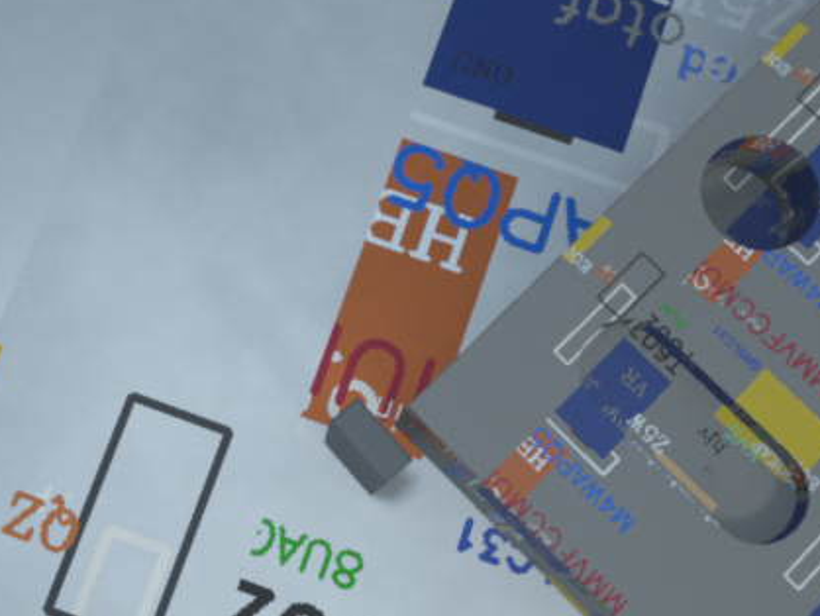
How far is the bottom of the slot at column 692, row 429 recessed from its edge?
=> 8 mm
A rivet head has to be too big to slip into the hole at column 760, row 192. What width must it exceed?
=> 33 mm
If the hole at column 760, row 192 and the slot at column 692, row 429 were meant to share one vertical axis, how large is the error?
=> 68 mm
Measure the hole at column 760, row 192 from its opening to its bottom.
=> 25 mm
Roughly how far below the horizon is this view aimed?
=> 77°
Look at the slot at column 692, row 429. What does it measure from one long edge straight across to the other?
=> 27 mm
